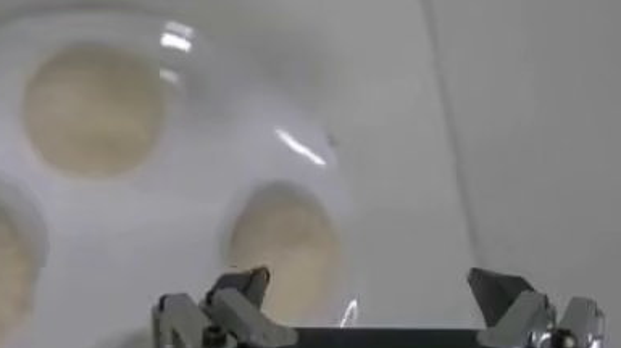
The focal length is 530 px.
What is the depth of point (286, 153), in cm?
39.1
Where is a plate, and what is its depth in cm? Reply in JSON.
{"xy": [197, 178], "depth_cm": 35.4}
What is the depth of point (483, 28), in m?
0.54
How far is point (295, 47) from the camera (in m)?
0.42
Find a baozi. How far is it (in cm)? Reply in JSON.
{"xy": [284, 237], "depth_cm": 38.0}
